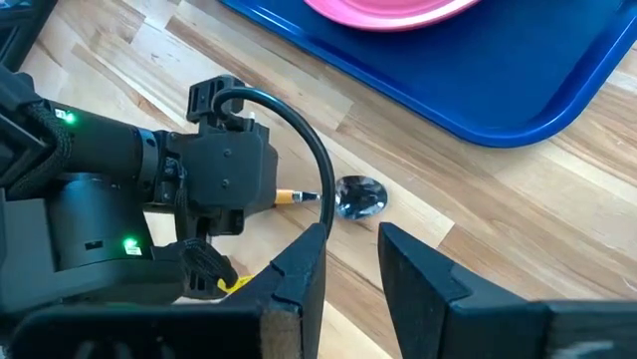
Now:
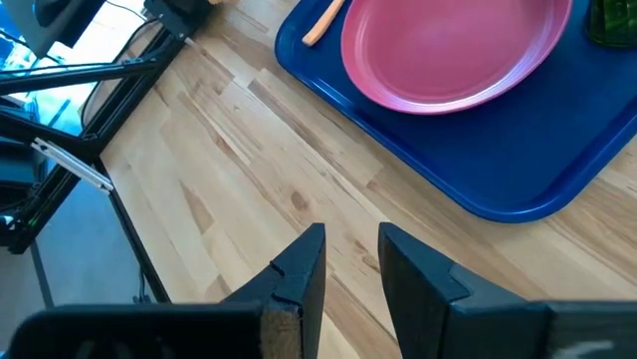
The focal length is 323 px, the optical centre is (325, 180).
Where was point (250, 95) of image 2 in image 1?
[170, 38]
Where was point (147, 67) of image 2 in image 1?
[19, 14]
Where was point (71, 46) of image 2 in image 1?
out of view
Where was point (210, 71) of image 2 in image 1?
[111, 13]
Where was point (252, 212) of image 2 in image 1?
hidden
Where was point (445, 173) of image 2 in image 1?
[429, 100]
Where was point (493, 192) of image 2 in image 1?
[487, 116]
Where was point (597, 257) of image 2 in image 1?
[610, 171]
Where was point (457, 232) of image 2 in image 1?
[451, 168]
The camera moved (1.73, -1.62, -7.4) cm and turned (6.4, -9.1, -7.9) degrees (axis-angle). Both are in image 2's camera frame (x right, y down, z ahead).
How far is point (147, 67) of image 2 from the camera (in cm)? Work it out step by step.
In image 1: (19, 14)
Lens distortion: small
Without the rotation = (19, 14) rotated by (-6.4, 9.1, 7.9) degrees = (134, 43)
Parallax in y = 43 - 67 = -24 px
Pixels from centre = 43 - 180 = -137 px
Depth = (focal length * move down - pixels from centre * move ahead) / parallax = (323 * (-1.62) - (-137) * (-7.4)) / (-24) = (-523.26 - 1013.8) / (-24) = -1537.06 / (-24) = 64.0 cm
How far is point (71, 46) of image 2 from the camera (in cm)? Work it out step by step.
In image 1: out of view, so can't triangulate
Depth by eye ≈ 85.9 cm
